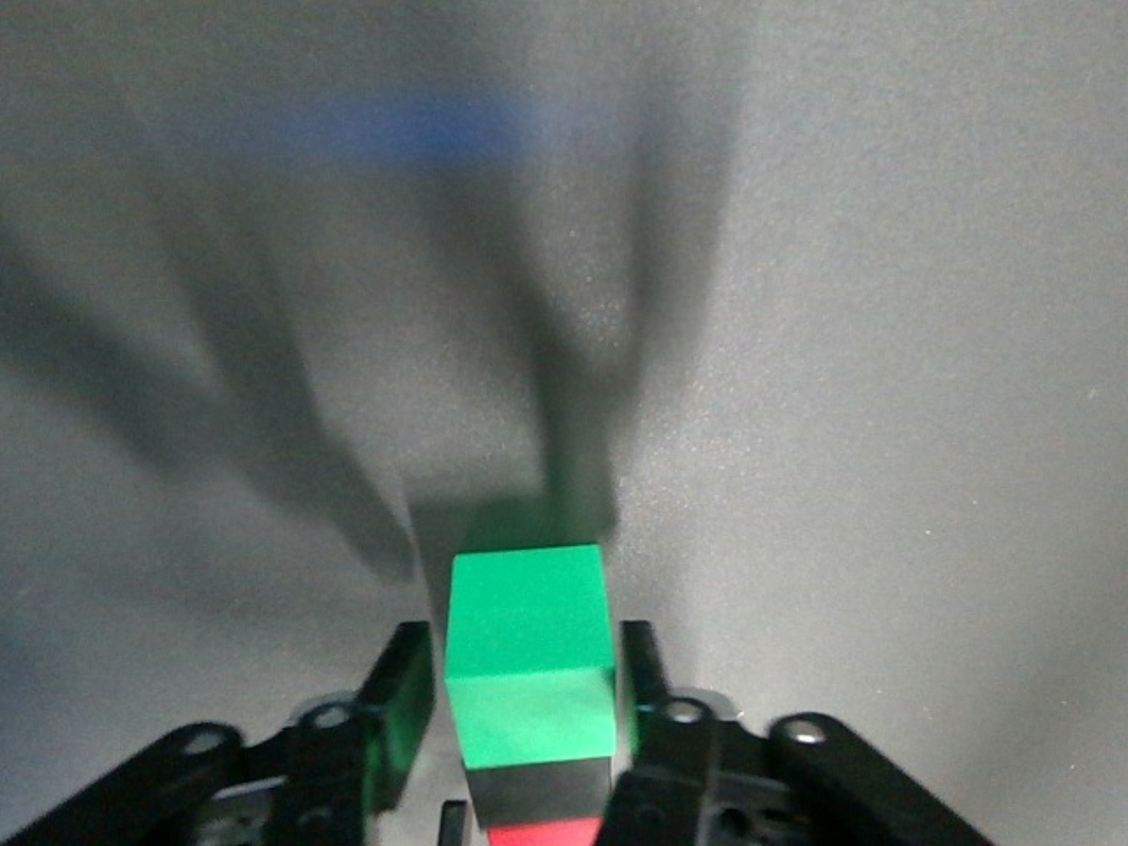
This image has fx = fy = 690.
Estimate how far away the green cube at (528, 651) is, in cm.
14.6
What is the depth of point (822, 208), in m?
0.116
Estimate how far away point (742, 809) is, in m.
0.104
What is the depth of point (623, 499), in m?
0.154
